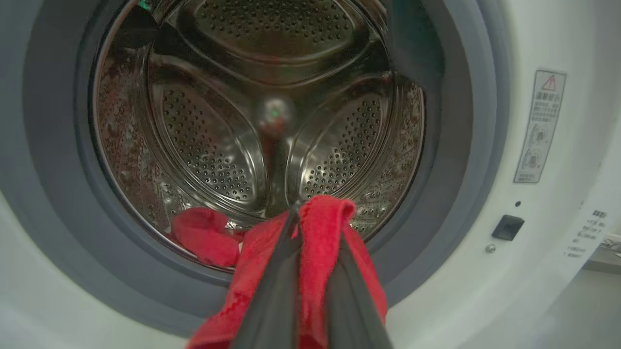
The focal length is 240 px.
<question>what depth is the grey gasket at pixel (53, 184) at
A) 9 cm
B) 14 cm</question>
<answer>B</answer>
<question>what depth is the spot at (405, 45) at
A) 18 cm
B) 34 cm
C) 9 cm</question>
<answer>A</answer>
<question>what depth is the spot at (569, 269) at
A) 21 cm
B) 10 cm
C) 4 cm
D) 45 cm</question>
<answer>A</answer>
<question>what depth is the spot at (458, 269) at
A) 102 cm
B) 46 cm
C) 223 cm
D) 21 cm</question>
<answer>D</answer>
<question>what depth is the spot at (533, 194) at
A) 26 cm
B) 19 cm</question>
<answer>B</answer>
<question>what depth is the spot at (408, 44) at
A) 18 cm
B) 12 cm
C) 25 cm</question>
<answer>A</answer>
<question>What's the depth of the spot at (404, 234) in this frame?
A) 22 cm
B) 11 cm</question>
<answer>A</answer>
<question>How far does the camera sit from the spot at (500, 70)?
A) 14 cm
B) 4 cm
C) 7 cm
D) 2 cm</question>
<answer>A</answer>
